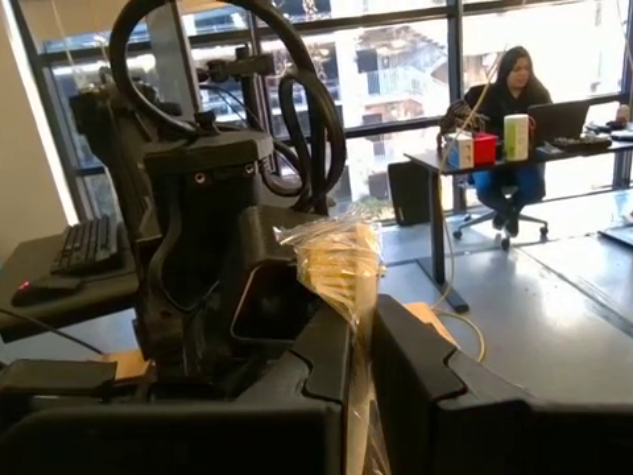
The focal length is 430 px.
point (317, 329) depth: 8.3 cm
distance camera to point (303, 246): 10.6 cm
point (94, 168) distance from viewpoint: 347.0 cm
